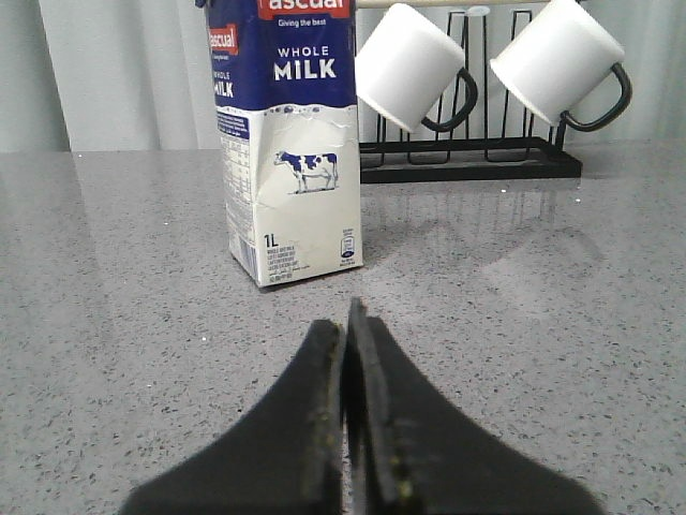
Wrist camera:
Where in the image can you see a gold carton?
I'd need a view that shows the gold carton, and this one doesn't.
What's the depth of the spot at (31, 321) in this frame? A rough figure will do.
Relative to the camera, the spot at (31, 321) sits at a depth of 314 mm.
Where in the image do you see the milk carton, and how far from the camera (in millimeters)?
(287, 140), 305 mm
